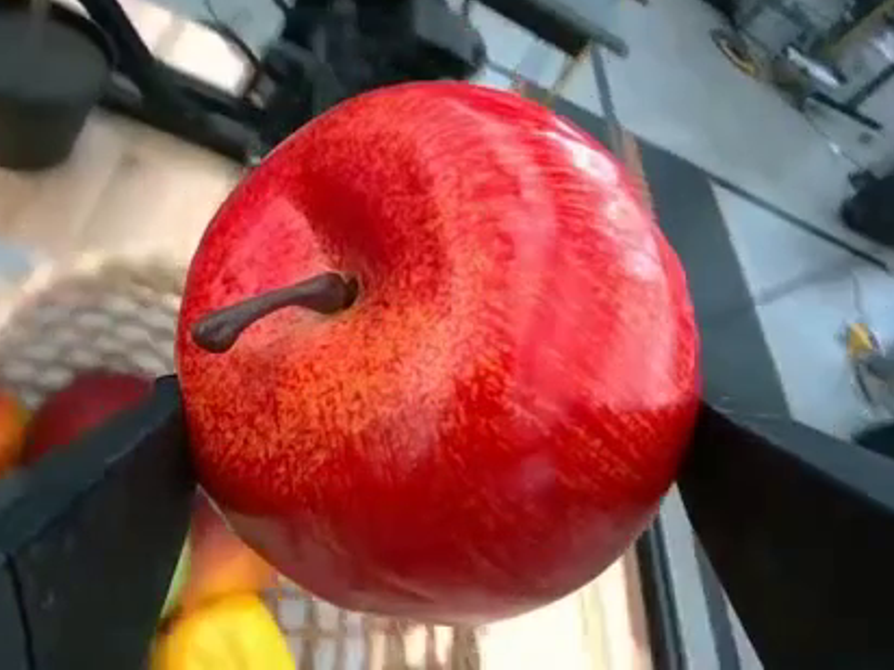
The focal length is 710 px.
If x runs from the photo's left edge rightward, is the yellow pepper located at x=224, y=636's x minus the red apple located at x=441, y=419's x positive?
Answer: no
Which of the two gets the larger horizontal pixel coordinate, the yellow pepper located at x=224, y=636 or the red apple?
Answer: the red apple
